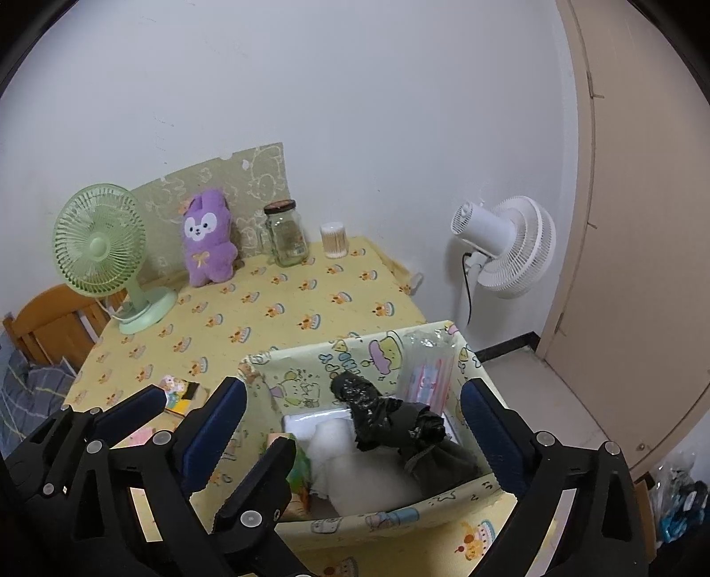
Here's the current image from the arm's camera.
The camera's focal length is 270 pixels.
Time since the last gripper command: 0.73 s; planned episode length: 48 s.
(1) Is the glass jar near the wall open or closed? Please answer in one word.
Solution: Closed
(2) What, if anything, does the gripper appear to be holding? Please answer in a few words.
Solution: Nothing visible
(3) How far is the purple plush rabbit at 207,249 from where the picture was taken? Round it.
Solution: 55 cm from the camera.
(4) I'd like the distance from the camera to the white fan at 506,249. Round it.
Solution: About 61 cm from the camera.
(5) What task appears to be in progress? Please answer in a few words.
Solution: Handling items in a bin
(6) Pixel 506,98 further away than pixel 440,514?
Solution: yes
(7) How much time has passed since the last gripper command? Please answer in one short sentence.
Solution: The last gripper command was 0.73 s ago.
(8) Is the distance from the camera to the crumpled black plastic bag at 391,422 smaller than the distance from the camera to the yellow cartoon-print fabric bin at 306,373?
Solution: yes
